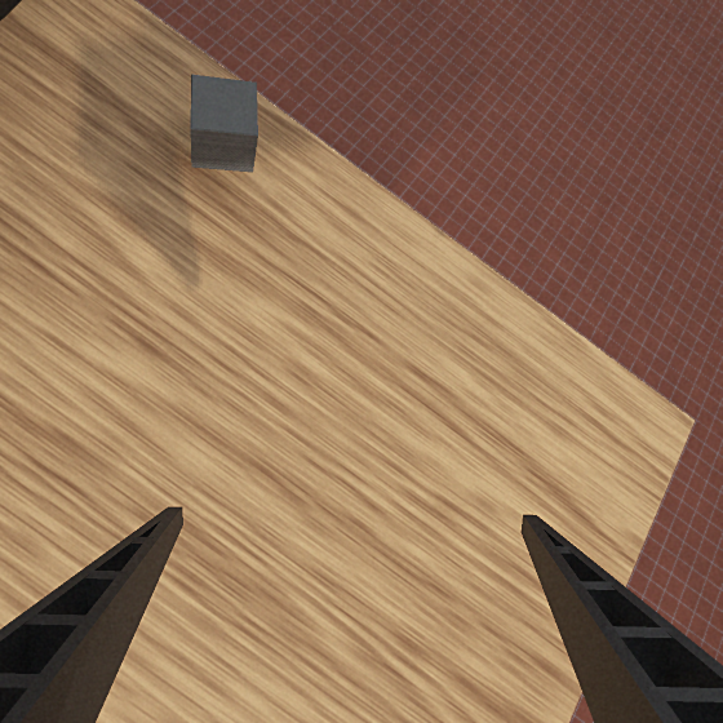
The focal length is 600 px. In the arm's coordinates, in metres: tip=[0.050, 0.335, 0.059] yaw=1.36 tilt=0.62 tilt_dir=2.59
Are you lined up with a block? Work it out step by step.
Block: pixel (224, 123)
Spot straight below the gripper: (308, 527)
Offset right in the image ≈ -0.052 m
Offset up in the image ≈ 0.171 m
Image right, in the arm's axes = (cos(yaw), sin(yaw)) = (cos(1.36), sin(1.36)) = (0.209, 0.978)
Image up, in the arm's axes = (-sin(yaw), cos(yaw)) = (-0.978, 0.209)
Move = offset right × image right + offset up × image up = -0.052 × (0.209, 0.978) + 0.171 × (-0.978, 0.209) = (-0.178, -0.015) m
New position = tip + move = (0.050, 0.335) + (-0.178, -0.015) = (-0.128, 0.320) m
Length of the move = √((-0.178)² + (-0.015)²) = 0.179 m
Lined up (within 0.02 m)? 0.179 ≥ 0.02, so no
